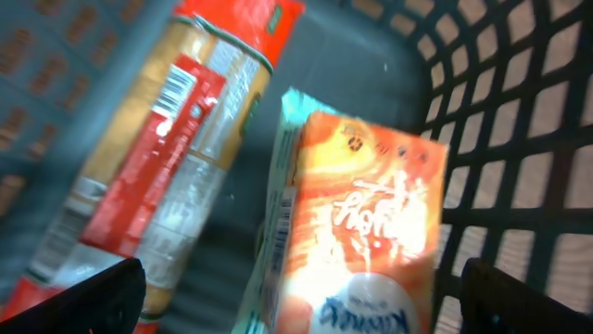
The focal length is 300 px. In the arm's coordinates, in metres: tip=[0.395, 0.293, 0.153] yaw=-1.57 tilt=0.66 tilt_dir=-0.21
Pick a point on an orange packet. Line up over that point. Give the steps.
Orange packet: pixel (366, 223)
Spot straight below the gripper: (294, 274)
Error right in the picture ≈ 0.022 m
Error up in the picture ≈ 0.016 m
Picture right, in the arm's axes = (cos(yaw), sin(yaw)) = (cos(-1.57), sin(-1.57)) = (0.001, -1.000)
Picture up, in the arm's axes = (-sin(yaw), cos(yaw)) = (1.000, 0.001)
Move = error right · picture right + error up · picture up = 0.022 · (0.001, -1.000) + 0.016 · (1.000, 0.001) = (0.016, -0.022) m
New position = tip + move = (0.395, 0.293) + (0.016, -0.022) = (0.411, 0.271) m
Distance to move = √(0.016² + (-0.022)²) = 0.027 m
Lined up already (within 0.02 m)? 0.027 ≥ 0.02, so no
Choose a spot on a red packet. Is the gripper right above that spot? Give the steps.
Red packet: pixel (176, 139)
Spot straight below the gripper: (294, 274)
Error right in the picture ≈ -0.060 m
Error up in the picture ≈ 0.066 m
Picture right, in the arm's axes = (cos(yaw), sin(yaw)) = (cos(-1.57), sin(-1.57)) = (0.001, -1.000)
Picture up, in the arm's axes = (-sin(yaw), cos(yaw)) = (1.000, 0.001)
Move = error right · picture right + error up · picture up = -0.060 · (0.001, -1.000) + 0.066 · (1.000, 0.001) = (0.066, 0.060) m
New position = tip + move = (0.395, 0.293) + (0.066, 0.060) = (0.461, 0.353) m
Distance to move = √(0.066² + 0.060²) = 0.089 m
Lined up (within 0.02 m)? 0.089 ≥ 0.02, so no
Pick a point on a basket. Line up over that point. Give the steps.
Basket: pixel (519, 139)
Spot straight below the gripper: (294, 274)
Error right in the picture ≈ 0.117 m
Error up in the picture ≈ 0.058 m
Picture right, in the arm's axes = (cos(yaw), sin(yaw)) = (cos(-1.57), sin(-1.57)) = (0.001, -1.000)
Picture up, in the arm's axes = (-sin(yaw), cos(yaw)) = (1.000, 0.001)
Move = error right · picture right + error up · picture up = 0.117 · (0.001, -1.000) + 0.058 · (1.000, 0.001) = (0.058, -0.117) m
New position = tip + move = (0.395, 0.293) + (0.058, -0.117) = (0.453, 0.176) m
Distance to move = √(0.058² + (-0.117)²) = 0.131 m
Lined up already (within 0.02 m)? 0.131 ≥ 0.02, so no
